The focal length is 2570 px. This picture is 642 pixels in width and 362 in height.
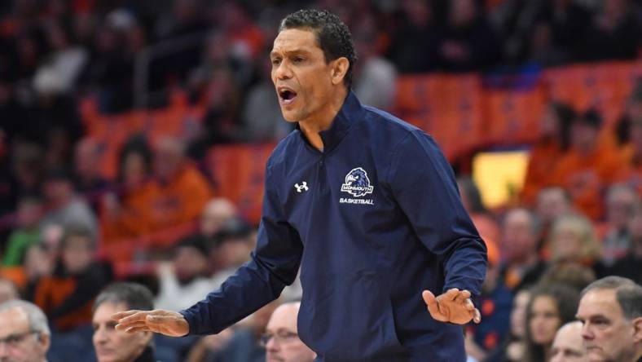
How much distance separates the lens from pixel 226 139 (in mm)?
25828

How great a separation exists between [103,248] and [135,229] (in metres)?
0.45

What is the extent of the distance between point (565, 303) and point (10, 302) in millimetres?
2958

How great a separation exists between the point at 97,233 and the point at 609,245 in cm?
692

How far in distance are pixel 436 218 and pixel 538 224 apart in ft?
36.2

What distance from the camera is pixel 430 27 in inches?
998

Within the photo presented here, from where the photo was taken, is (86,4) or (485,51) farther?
(86,4)

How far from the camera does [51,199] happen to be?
24344mm

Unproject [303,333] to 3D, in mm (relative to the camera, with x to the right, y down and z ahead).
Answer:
(-61, 531, 8930)

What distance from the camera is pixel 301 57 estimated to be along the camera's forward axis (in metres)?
8.83

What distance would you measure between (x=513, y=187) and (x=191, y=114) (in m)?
5.71

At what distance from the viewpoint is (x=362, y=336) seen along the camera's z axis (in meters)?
8.59

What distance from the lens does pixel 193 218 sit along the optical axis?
936 inches

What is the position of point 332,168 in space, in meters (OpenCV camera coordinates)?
(0.04, -0.04, 8.89)

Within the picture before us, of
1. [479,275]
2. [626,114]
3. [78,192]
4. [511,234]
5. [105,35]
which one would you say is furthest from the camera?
[105,35]

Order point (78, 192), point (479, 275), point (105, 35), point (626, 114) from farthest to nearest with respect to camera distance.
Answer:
point (105, 35) → point (78, 192) → point (626, 114) → point (479, 275)

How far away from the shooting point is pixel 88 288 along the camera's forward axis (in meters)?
19.2

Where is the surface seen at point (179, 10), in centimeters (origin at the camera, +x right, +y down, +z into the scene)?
(-164, -198, 2989)

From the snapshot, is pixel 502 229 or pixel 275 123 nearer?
pixel 502 229

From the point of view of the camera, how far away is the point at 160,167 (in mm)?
23922

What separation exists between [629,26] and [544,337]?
1007 cm

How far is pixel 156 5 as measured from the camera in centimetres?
3372
